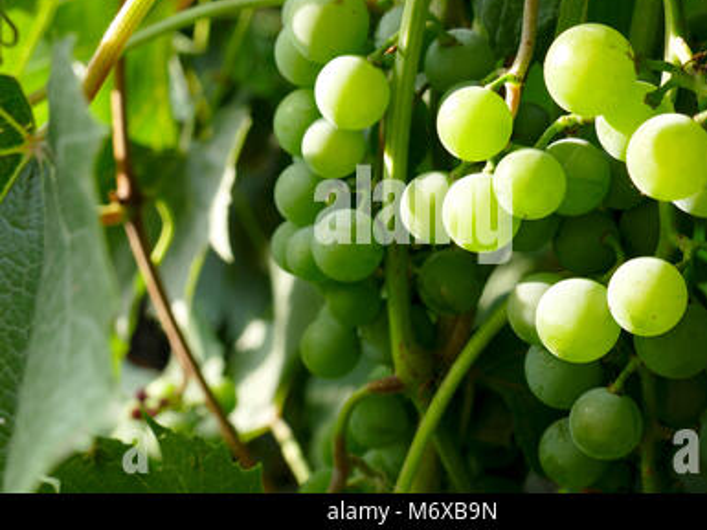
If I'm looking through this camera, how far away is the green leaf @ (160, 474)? 11.7 in
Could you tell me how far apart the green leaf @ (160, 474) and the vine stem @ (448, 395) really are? 2.4 in
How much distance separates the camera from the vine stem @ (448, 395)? 11.2 in
